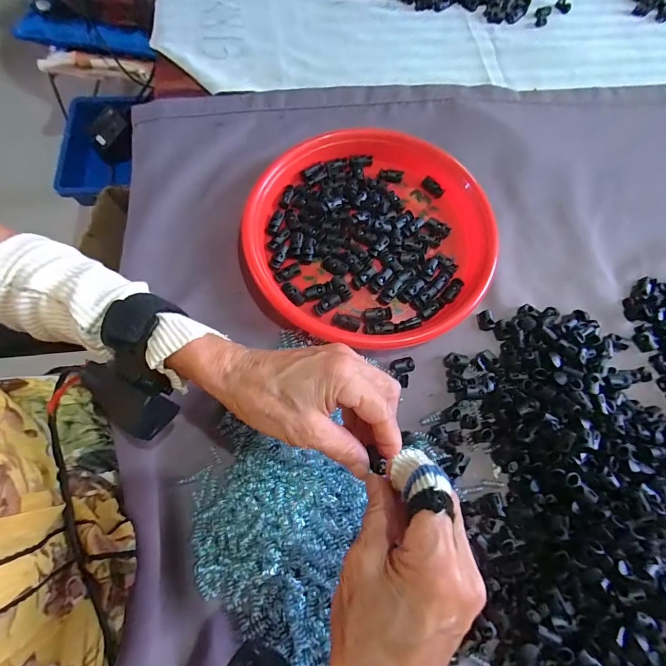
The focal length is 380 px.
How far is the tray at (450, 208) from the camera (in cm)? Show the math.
Endpoints: (239, 242), (499, 242)
Real size: about 27.9 cm
Apparent size = 499 - 239 = 260 px
Distance from the camera = focal length * real size / apparent size = 380 * 27.9 / 260 = 40.8 cm
